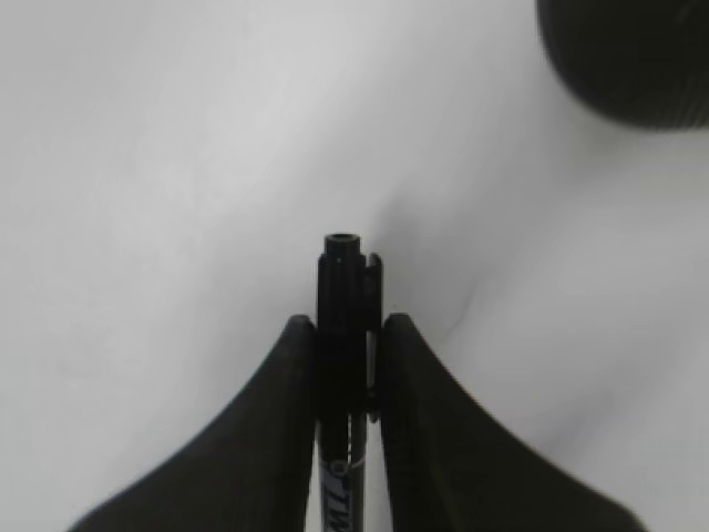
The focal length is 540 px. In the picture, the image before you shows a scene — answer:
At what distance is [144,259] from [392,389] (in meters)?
0.091

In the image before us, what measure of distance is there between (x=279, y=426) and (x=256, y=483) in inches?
0.55

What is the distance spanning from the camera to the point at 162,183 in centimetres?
15.0

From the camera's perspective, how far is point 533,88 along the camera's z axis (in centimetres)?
14.4

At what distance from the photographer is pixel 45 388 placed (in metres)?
0.164

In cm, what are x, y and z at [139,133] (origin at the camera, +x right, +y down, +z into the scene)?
(-5.8, -3.0, 14.7)

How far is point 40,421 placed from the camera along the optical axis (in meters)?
0.167

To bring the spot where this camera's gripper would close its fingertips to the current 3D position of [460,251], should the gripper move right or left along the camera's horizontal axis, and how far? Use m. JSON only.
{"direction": "right", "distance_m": 0.031}

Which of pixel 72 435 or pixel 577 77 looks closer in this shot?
pixel 577 77

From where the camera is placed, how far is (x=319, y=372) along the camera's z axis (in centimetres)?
11.1

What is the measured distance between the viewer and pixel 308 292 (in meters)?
0.158

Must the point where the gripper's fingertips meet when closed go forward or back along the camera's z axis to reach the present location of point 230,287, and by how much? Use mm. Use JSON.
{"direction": "forward", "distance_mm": 37}

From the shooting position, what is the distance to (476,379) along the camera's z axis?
0.166 meters

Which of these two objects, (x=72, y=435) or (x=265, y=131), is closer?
(x=265, y=131)

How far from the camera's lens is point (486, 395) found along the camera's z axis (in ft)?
0.548

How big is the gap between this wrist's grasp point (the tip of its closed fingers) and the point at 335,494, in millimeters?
30

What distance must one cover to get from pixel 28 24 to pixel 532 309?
0.156 metres

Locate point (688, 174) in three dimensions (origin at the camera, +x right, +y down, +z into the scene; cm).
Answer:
(9.2, -2.0, 15.2)

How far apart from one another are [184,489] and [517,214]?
0.385 ft

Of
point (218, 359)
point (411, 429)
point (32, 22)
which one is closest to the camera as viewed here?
point (411, 429)

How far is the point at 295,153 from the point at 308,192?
11 mm

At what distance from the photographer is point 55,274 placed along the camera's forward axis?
156mm

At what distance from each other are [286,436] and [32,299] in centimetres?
11.8

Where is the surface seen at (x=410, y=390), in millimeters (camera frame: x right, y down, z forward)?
(9, 23, 87)

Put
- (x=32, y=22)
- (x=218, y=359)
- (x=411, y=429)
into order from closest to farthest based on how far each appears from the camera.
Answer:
(x=411, y=429) → (x=32, y=22) → (x=218, y=359)

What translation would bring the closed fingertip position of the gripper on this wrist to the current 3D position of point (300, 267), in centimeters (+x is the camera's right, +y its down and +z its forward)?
(-1.5, -1.9, 3.5)

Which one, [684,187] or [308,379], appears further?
[684,187]
